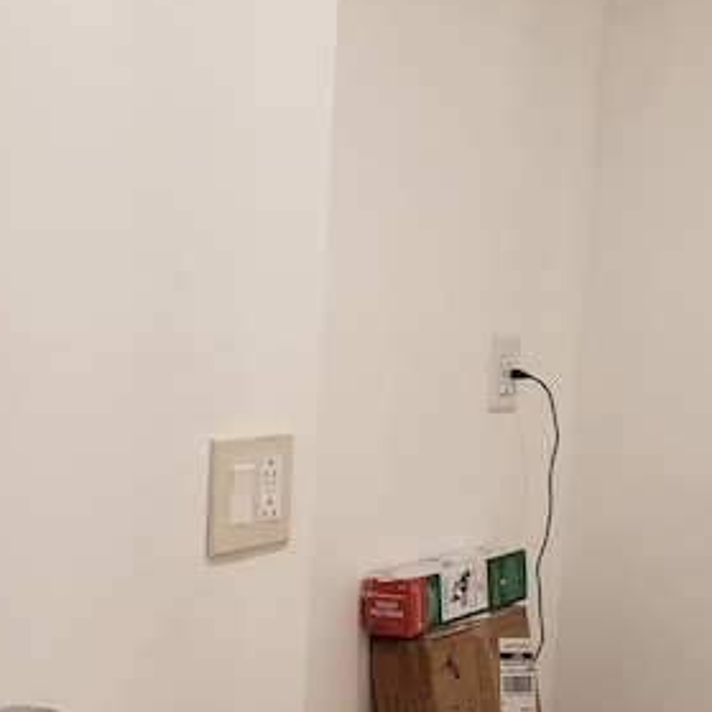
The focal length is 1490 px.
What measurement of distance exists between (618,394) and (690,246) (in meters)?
0.27

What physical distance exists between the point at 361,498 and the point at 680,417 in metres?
0.59

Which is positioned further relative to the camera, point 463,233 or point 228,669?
point 463,233

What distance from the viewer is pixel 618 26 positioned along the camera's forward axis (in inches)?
97.0

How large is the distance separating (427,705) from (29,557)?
34.7 inches

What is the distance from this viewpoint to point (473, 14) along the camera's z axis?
222cm

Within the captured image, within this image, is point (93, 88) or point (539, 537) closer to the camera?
point (93, 88)

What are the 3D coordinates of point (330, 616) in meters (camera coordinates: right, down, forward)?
(-0.04, 0.36, 2.07)

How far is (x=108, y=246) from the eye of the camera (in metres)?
1.43

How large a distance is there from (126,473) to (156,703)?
9.7 inches

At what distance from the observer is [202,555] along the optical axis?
1542 millimetres

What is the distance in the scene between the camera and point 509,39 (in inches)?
90.0

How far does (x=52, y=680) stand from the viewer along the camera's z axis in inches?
55.6

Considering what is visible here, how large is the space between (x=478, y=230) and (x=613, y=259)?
1.02 feet

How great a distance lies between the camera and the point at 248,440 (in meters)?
1.58

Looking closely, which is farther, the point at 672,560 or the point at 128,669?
the point at 672,560

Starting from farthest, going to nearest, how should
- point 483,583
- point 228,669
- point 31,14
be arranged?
point 483,583 > point 228,669 > point 31,14

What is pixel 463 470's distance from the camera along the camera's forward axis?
2299 millimetres

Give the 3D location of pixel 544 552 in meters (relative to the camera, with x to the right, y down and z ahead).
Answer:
(0.32, 0.33, 2.49)

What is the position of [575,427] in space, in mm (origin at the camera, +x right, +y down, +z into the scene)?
(371, 121, 2514)

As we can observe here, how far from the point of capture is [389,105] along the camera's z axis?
2.11 m

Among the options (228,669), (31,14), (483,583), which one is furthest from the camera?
(483,583)

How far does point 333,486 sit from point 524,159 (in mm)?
630
